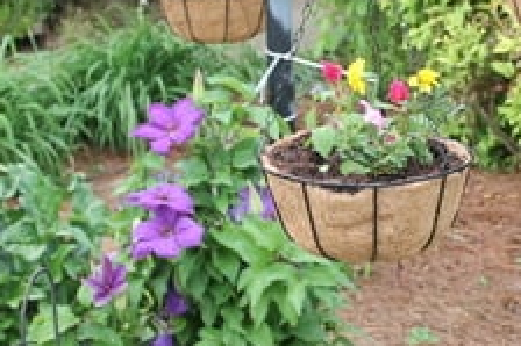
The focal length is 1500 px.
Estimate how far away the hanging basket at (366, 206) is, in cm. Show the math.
Endpoints: (261, 163), (470, 173)
True size ~ 33.9 cm
Apparent size = sqrt((470 - 261)**2 + (173 - 163)**2) = 209 px
Distance = focal length * true size / apparent size = 1500 * 33.9 / 209 = 243.3 cm
